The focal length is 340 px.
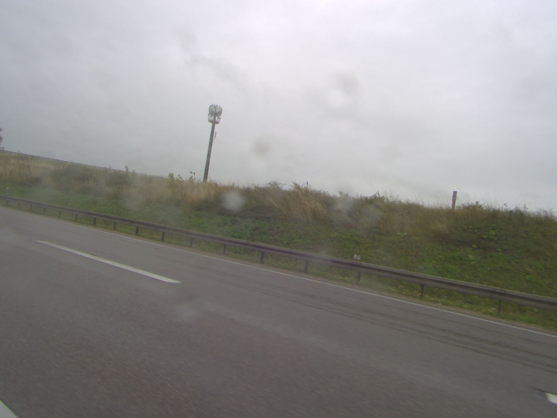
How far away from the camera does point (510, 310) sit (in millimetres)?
9441

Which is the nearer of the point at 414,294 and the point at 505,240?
the point at 414,294

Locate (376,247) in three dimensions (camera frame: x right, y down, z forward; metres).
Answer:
(4.24, 1.59, 14.80)

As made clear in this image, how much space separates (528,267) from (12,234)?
55.5 feet

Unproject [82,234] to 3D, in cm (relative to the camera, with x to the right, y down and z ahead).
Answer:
(-745, 95, 1302)

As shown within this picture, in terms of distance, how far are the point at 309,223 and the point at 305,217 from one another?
0.59 m

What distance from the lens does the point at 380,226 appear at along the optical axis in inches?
629

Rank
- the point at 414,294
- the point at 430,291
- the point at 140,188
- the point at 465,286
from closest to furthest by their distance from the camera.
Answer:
the point at 465,286 → the point at 414,294 → the point at 430,291 → the point at 140,188

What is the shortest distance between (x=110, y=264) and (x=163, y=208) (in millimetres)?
15157

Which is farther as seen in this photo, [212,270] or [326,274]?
[326,274]

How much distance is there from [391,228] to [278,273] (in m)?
7.54

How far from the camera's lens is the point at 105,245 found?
1095cm

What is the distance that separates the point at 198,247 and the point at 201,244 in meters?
1.58

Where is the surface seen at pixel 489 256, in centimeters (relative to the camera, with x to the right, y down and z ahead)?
(792, 172, 1282)

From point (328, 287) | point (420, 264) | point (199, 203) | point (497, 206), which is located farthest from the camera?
point (199, 203)

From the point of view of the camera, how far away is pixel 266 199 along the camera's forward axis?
20267 mm

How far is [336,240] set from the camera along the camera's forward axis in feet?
51.6

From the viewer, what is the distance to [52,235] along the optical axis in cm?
1190

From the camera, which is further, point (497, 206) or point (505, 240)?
point (497, 206)

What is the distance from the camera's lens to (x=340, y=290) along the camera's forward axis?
8.82 metres

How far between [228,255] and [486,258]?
1004 centimetres

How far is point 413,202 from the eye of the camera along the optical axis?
1699cm

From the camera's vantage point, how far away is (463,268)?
12.6 m
